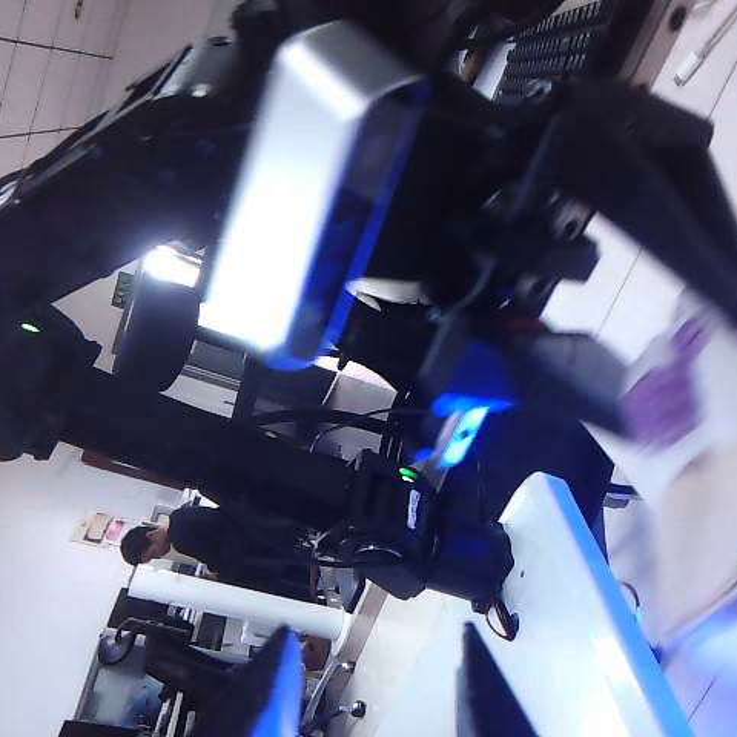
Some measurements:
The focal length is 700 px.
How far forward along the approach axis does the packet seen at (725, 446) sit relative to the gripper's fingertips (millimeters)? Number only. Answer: 47
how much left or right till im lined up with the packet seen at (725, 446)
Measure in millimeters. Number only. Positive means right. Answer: 62
